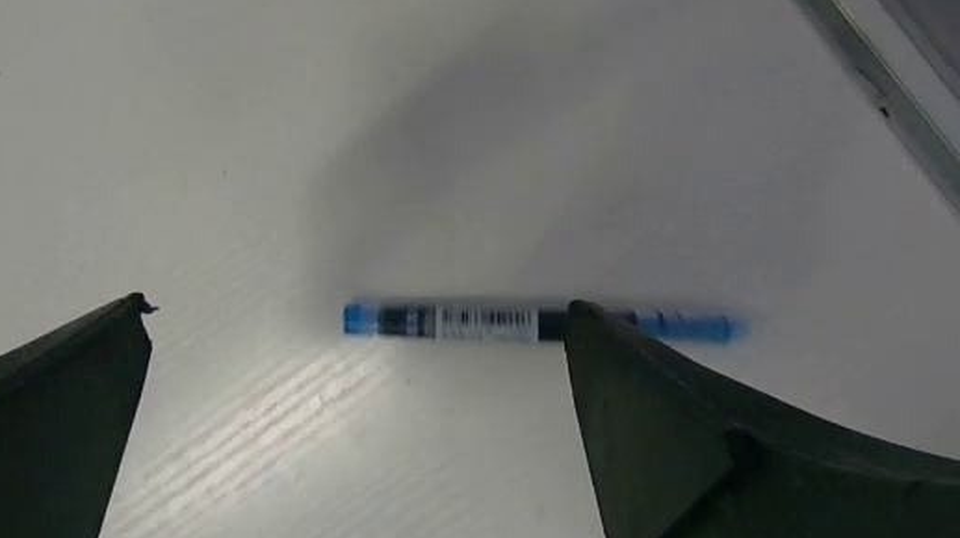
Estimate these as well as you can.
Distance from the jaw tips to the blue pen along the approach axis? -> ~4.5 centimetres
